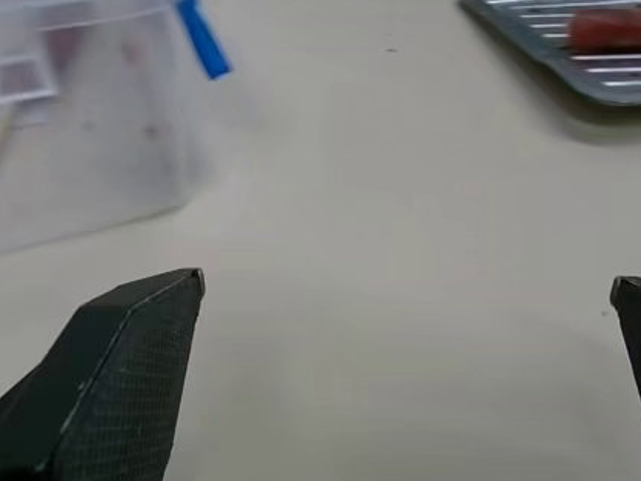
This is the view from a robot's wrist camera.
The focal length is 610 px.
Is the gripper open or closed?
It is open.

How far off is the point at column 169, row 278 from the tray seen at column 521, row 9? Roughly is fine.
Roughly 261 mm

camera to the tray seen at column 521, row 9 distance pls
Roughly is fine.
Roughly 292 mm

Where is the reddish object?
It is on the grey slatted tray or rack.

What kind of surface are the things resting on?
They are on a plain, pale, off-white surface.

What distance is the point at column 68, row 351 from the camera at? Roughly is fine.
Roughly 69 mm

